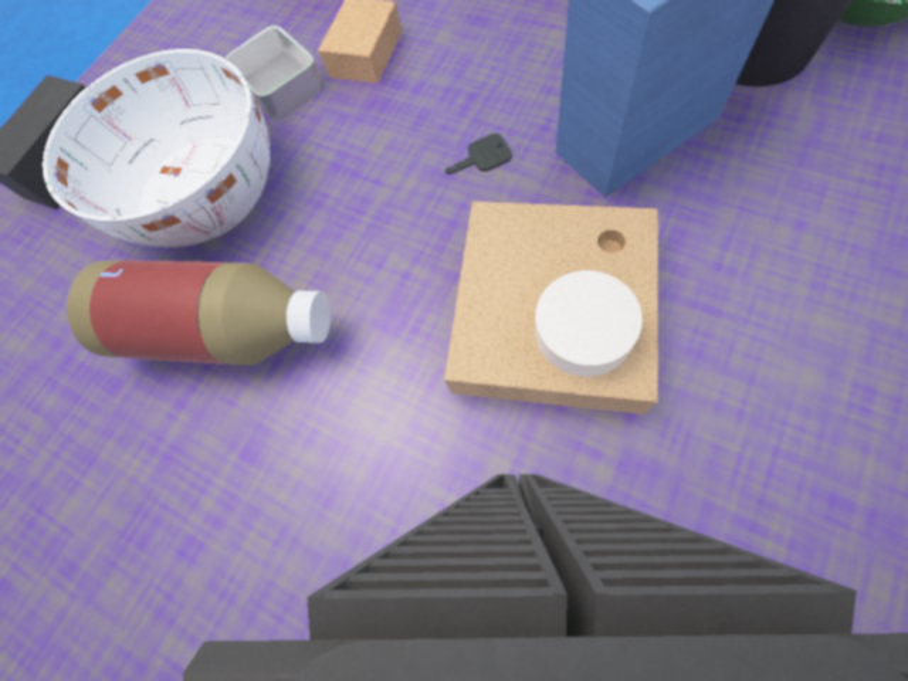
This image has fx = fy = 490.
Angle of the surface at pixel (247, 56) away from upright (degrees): 0°
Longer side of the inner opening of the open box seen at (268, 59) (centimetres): 6.1 centimetres
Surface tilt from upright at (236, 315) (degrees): 50°
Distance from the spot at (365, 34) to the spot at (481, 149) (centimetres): 13.6 centimetres
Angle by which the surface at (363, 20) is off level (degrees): 0°
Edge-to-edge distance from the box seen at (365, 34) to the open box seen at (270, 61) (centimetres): 0.6 centimetres
